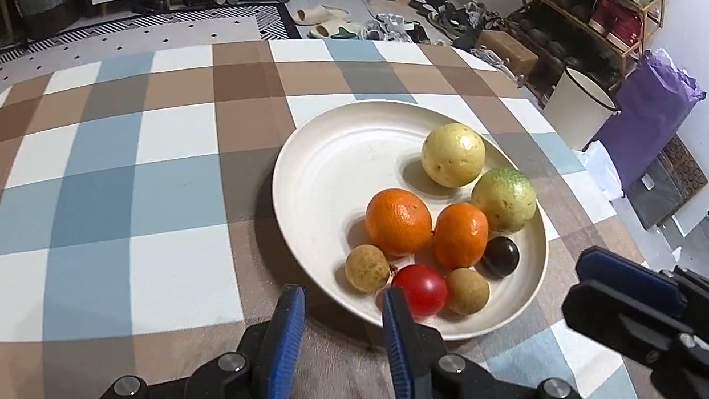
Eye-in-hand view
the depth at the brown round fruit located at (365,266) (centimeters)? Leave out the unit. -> 18.7
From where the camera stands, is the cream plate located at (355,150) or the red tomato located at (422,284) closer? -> red tomato
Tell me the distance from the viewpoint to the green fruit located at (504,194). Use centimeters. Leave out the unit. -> 21.6
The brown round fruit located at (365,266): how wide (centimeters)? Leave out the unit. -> 2.3
